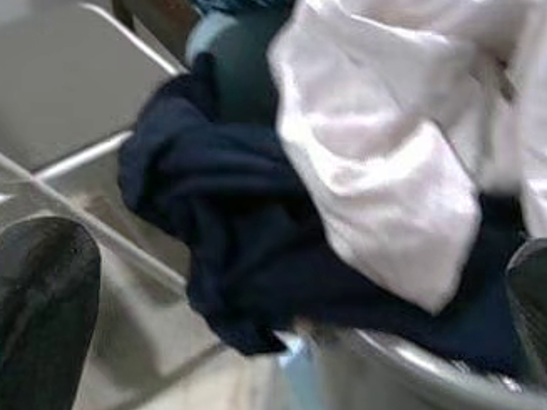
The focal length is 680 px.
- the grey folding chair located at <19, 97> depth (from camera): 34.5 inches
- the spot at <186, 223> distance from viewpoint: 15.5 inches
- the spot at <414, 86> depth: 13.7 inches
